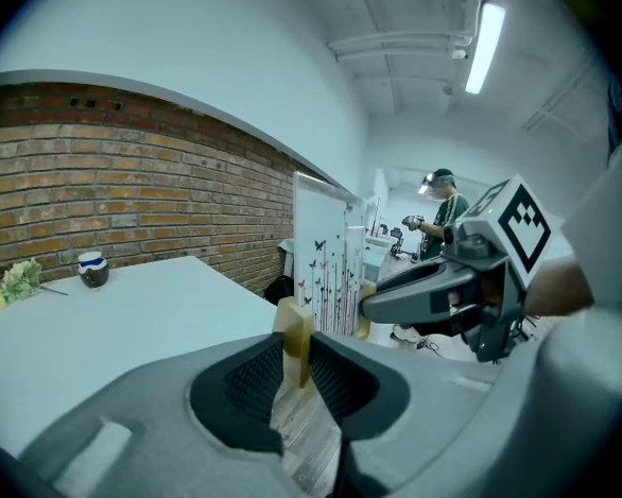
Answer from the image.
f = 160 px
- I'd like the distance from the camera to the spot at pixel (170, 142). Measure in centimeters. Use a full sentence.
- From the lens, the spot at pixel (170, 142) is about 48.3 cm away.
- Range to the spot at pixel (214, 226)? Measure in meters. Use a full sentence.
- The depth of the spot at pixel (214, 226) is 0.799 m.
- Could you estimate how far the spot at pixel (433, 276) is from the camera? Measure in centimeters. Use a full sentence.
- Relative to the camera, the spot at pixel (433, 276) sits at a depth of 12.3 cm.
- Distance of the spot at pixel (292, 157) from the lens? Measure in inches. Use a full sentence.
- The z-distance from the camera to the spot at pixel (292, 157) is 47.7 in.
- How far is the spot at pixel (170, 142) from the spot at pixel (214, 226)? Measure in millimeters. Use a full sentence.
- The distance separating the spot at pixel (170, 142) and the spot at pixel (214, 226) is roughly 479 mm.
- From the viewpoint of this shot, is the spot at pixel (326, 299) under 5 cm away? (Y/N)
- N
